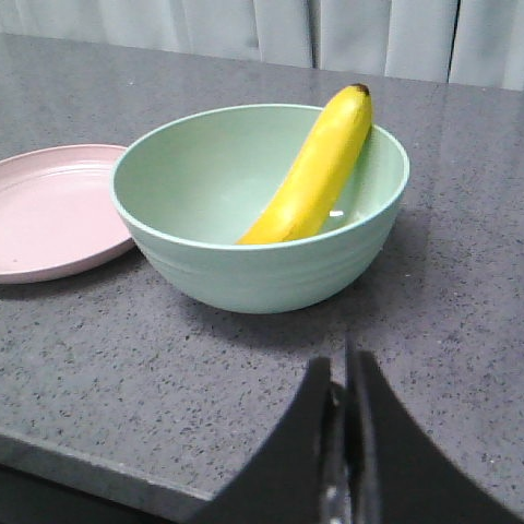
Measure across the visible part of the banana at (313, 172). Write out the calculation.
True size ≈ 4.2 cm
Edge pixels: (294, 160), (342, 191)
Size in the image = √((342 - 294)² + (191 - 160)²) = 57 px
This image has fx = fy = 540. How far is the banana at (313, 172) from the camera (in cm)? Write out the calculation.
Distance from the camera = focal length × true size / size in the image = 540 × 4.2 / 57 = 39.8 cm
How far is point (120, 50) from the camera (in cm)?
84.6
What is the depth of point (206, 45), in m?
0.819
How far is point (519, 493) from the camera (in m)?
0.277
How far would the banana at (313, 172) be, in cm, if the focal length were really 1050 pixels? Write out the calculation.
Distance from the camera = focal length × true size / size in the image = 1050 × 4.2 / 57 = 77.4 cm
